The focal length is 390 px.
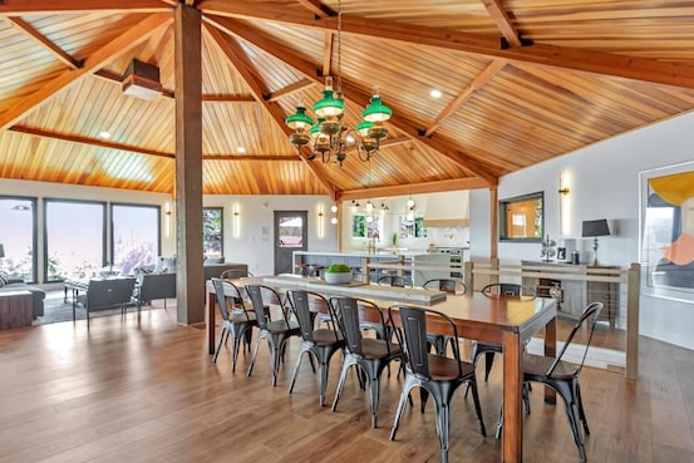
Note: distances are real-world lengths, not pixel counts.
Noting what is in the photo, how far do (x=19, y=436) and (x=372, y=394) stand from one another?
7.70 feet

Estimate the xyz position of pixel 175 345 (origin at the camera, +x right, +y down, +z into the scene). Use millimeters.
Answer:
(-2059, 1370, 4601)

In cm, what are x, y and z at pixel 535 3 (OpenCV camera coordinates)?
(164, -199, 338)

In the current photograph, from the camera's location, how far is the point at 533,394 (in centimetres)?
330

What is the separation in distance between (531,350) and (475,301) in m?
2.28

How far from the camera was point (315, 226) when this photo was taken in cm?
1263

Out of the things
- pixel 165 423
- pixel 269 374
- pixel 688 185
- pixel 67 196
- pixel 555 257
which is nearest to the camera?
pixel 165 423

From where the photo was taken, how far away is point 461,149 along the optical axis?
828cm

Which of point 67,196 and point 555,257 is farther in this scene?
point 67,196

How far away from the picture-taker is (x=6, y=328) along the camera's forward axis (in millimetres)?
5477

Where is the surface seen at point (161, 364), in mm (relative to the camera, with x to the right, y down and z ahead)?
(-1906, 1367, 3940)

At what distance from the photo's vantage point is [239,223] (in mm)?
12577

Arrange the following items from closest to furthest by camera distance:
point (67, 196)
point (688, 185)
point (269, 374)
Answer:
point (269, 374) → point (688, 185) → point (67, 196)

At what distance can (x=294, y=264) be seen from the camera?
11.3 meters

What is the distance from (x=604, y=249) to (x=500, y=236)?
9.93 feet

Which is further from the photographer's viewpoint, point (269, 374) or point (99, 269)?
point (99, 269)

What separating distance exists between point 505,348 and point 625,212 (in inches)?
179

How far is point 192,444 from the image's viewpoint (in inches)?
95.6

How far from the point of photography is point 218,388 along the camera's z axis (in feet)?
10.9

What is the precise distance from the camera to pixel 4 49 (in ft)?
17.5

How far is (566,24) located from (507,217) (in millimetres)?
5700

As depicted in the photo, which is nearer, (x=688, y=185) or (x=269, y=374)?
(x=269, y=374)

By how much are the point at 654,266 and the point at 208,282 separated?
18.3ft
